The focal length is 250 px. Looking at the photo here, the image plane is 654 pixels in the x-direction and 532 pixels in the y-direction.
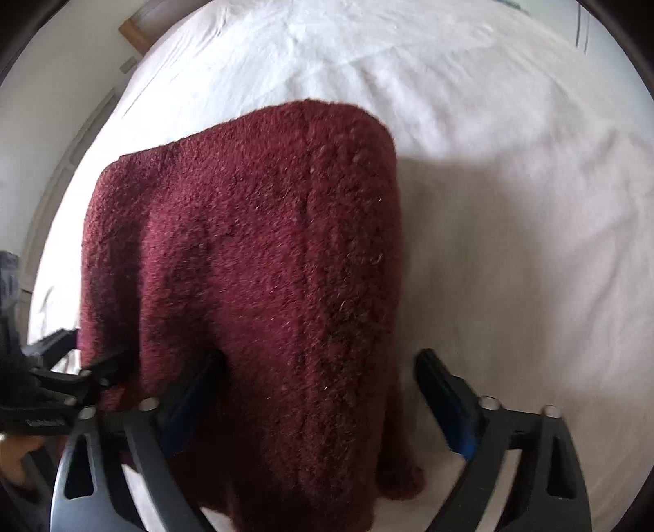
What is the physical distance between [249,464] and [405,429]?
0.253 feet

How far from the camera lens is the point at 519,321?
0.333 feet

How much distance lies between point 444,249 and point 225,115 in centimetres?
26.1

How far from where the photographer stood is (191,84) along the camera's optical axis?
0.32 meters

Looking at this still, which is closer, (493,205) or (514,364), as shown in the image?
(514,364)

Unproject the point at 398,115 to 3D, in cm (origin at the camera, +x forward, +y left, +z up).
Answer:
(15.3, -5.7, 12.1)

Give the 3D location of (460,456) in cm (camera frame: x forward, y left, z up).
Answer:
(9.3, -7.2, -9.3)

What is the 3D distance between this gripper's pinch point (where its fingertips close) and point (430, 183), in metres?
0.11

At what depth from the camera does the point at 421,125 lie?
0.14 meters

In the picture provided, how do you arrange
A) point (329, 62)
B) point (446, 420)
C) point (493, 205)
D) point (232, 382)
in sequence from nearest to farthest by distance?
point (446, 420) < point (232, 382) < point (493, 205) < point (329, 62)

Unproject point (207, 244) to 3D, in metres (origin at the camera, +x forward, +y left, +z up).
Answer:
(0.099, 0.049, 0.015)

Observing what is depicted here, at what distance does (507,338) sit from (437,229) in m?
0.07

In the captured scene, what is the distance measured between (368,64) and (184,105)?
29.0 centimetres

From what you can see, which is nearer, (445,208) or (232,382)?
(232,382)

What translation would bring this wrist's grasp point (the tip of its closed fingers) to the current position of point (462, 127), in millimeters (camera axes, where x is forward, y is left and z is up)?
(4, -97, 143)

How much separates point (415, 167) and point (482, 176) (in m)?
0.04

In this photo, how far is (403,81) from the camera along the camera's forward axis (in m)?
0.16

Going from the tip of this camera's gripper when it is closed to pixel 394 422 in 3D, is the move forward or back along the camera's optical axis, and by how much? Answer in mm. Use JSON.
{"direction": "back", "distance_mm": 23}

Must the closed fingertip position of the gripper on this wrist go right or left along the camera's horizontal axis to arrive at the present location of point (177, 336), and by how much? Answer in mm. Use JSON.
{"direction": "left", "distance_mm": 68}

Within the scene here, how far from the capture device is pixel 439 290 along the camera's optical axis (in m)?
0.12

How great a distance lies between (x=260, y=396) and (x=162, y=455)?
49mm

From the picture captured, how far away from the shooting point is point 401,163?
0.464 ft

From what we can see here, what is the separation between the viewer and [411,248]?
0.13 meters

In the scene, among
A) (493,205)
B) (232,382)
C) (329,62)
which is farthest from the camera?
(329,62)

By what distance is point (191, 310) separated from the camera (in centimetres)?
10.0

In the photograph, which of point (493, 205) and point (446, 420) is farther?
point (493, 205)

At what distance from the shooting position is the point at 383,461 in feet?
0.32
